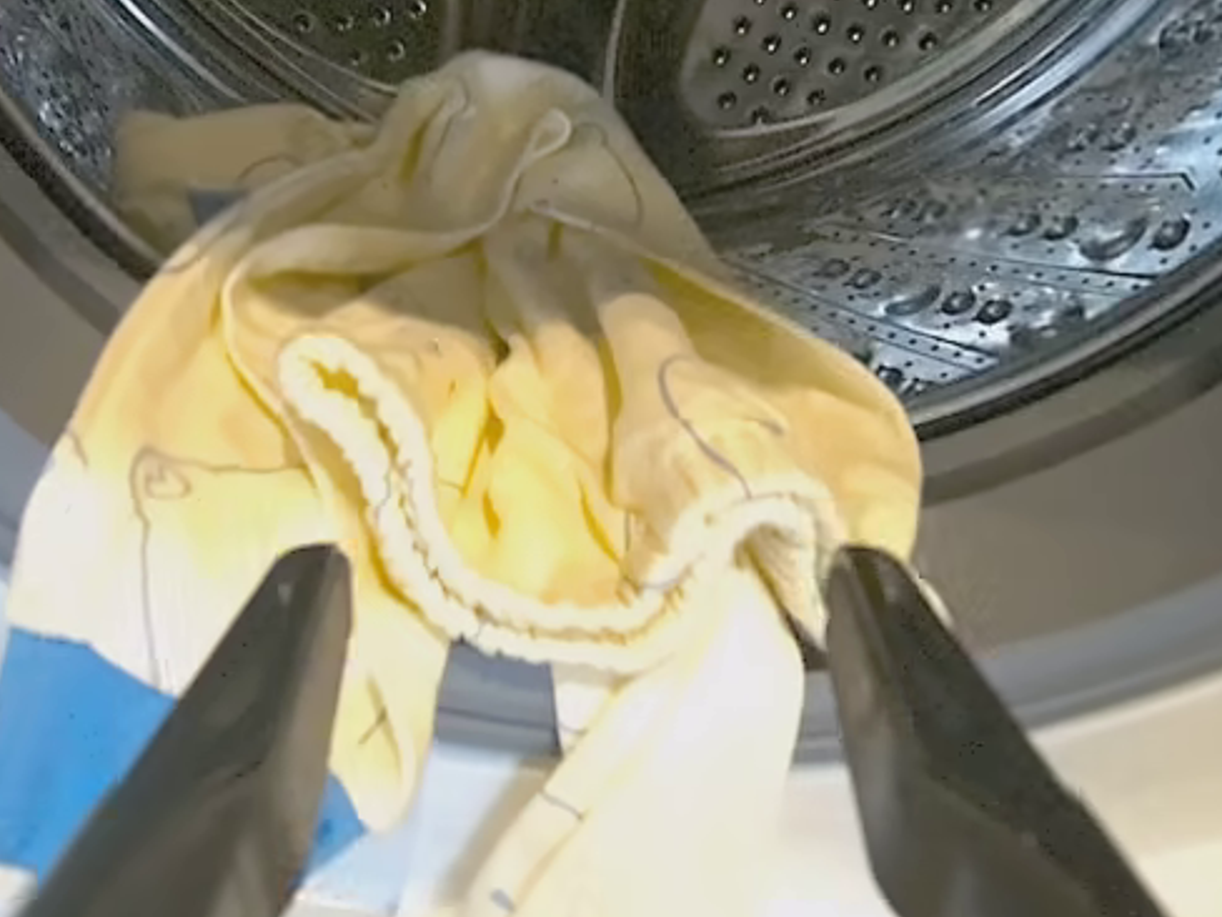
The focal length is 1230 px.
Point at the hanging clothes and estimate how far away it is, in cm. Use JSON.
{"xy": [502, 389], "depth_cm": 24.4}
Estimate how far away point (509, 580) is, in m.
0.22
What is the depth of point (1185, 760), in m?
0.26
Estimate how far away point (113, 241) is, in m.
0.26
